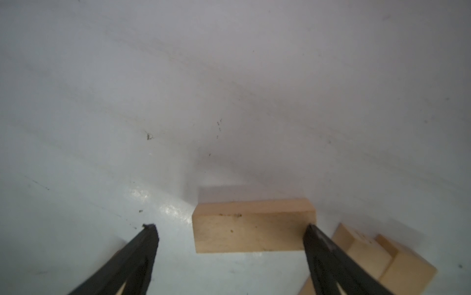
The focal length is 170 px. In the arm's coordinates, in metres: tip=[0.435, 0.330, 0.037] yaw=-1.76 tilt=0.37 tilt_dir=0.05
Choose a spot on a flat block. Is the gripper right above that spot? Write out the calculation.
Flat block: pixel (253, 226)
Spot straight below the gripper: (229, 224)
Offset right in the image: about 0.014 m
Offset up in the image: about 0.000 m
Image right, in the arm's axes = (cos(yaw), sin(yaw)) = (cos(-1.76), sin(-1.76)) = (-0.188, -0.982)
Image up, in the arm's axes = (-sin(yaw), cos(yaw)) = (0.982, -0.188)
Move = offset right * image right + offset up * image up = 0.014 * (-0.188, -0.982) + 0.000 * (0.982, -0.188) = (-0.003, -0.014) m
New position = tip + move = (0.435, 0.330) + (-0.003, -0.014) = (0.432, 0.316) m
Length of the move = sqrt((-0.003)^2 + (-0.014)^2) = 0.014 m
Lined up (within 0.02 m)? 0.014 < 0.02, so yes
